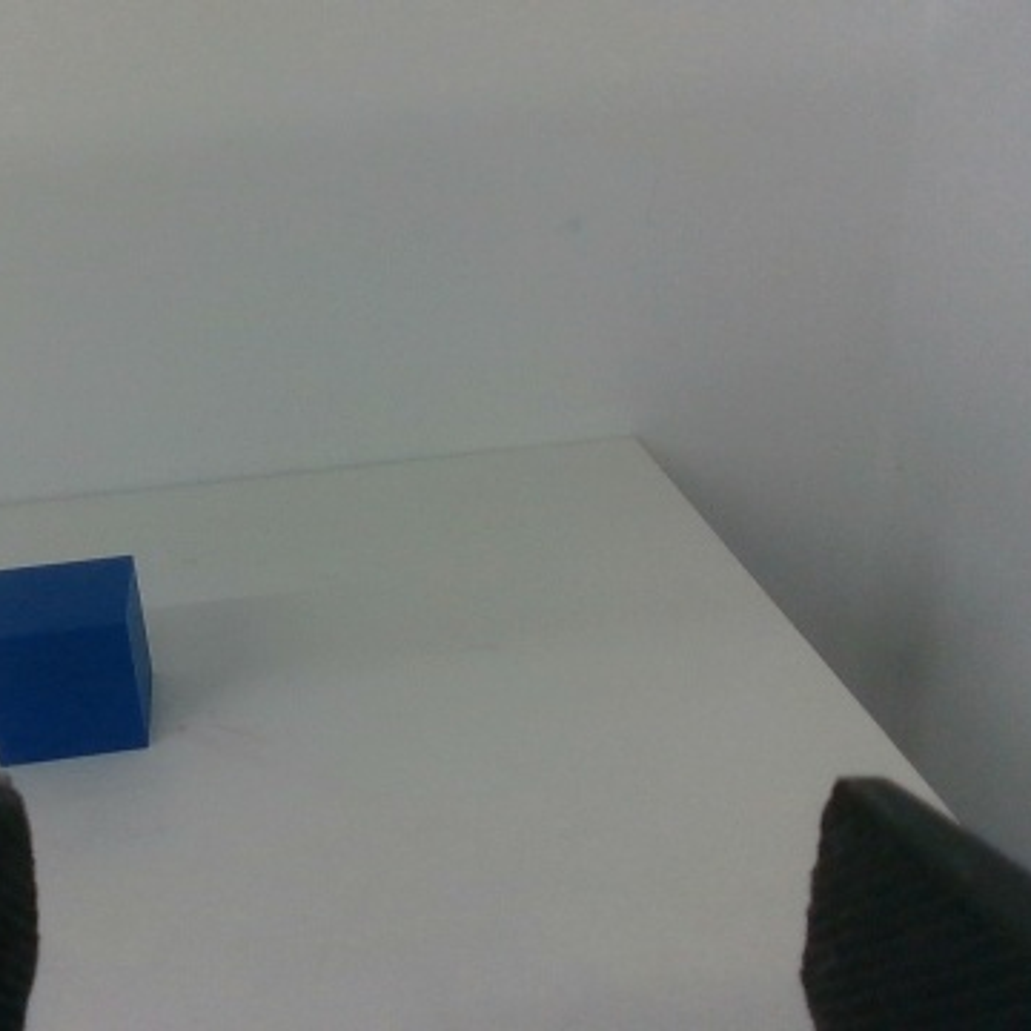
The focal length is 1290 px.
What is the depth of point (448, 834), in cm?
39.9
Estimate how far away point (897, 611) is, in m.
0.706
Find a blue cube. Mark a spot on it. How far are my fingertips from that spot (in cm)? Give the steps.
Where the fingertips would meet: pixel (419, 871), depth ≈ 11.9 cm
Blue cube: pixel (61, 660), depth ≈ 43.2 cm
Forward = object depth − fingertip depth = 43.2 − 11.9 = 31.3 cm
Right of the fingertips ≈ -10.0 cm
Down from the fingertips ≈ 1.4 cm
Distance = √(forward² + right² + down²) = √(31.3² + (-10.0)² + 1.4²) = 32.9 cm
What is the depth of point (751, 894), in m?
0.365
